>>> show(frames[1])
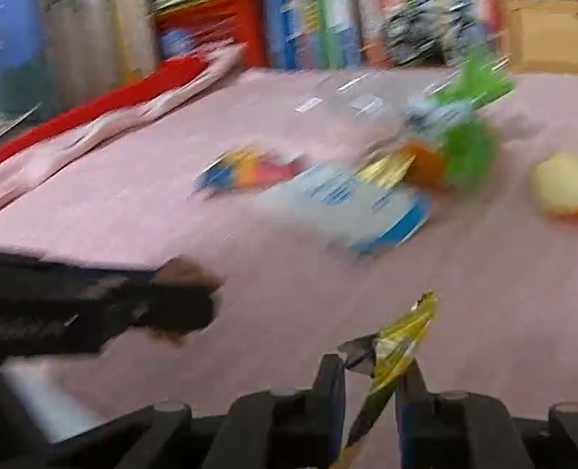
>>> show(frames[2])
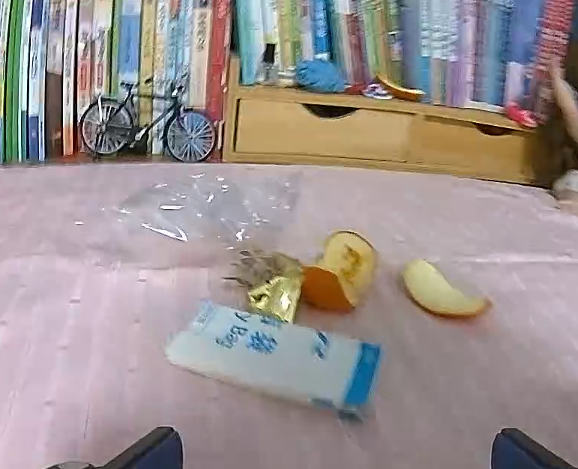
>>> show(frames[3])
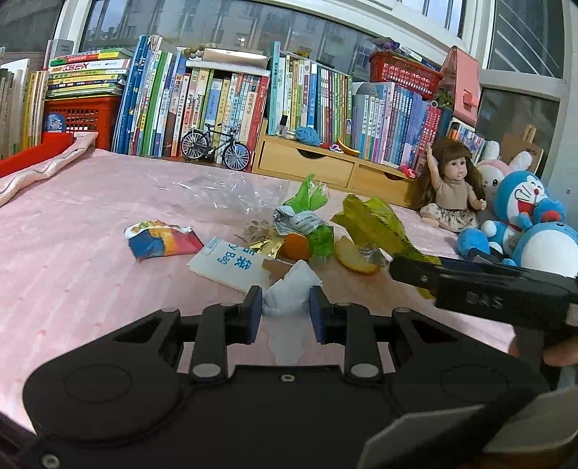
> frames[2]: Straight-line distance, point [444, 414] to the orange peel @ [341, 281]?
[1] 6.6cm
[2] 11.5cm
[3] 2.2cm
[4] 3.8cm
2
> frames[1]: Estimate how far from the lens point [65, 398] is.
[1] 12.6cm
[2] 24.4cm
2
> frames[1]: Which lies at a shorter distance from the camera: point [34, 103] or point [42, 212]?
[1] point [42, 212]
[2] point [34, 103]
1
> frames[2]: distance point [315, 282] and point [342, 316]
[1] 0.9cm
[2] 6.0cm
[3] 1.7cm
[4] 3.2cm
4
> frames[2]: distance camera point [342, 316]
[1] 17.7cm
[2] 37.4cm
2
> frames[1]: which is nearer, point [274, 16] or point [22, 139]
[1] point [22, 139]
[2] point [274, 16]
1
